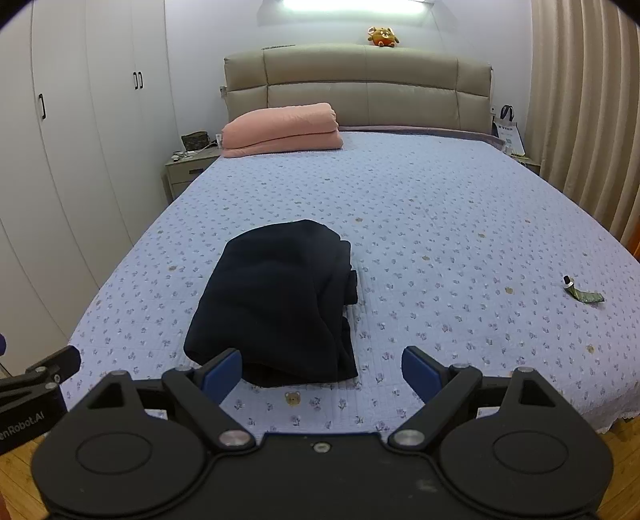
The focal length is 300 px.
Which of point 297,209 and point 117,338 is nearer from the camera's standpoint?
point 117,338

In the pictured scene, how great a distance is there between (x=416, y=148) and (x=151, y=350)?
151.2 centimetres

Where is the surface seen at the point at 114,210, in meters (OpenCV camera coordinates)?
(-1.204, -0.379, 1.346)

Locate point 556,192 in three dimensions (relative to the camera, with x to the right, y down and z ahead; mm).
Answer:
(1092, -399, 1043)

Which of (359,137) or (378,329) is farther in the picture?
(359,137)

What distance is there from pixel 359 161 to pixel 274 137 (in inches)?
18.73

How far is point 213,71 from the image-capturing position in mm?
1654

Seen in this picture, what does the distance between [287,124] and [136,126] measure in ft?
3.313

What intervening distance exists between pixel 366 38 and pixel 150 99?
154.1cm

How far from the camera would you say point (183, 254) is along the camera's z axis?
68.0cm

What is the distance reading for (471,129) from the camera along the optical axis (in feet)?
5.742

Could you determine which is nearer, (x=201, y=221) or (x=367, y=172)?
(x=201, y=221)

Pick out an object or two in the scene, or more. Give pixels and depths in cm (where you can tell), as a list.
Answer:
- blue flowered bedspread (440, 224): 76.9 cm
- folded pink blanket (282, 130): 134.2 cm
- dark navy garment (276, 300): 42.7 cm
- small green tube (589, 298)
- padded headboard (360, 88): 165.0 cm

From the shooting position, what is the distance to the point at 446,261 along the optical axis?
2.073 ft

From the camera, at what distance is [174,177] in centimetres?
181.7

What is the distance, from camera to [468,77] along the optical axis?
1567mm

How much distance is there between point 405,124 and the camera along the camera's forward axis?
175.5 cm

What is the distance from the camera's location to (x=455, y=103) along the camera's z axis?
5.487 ft
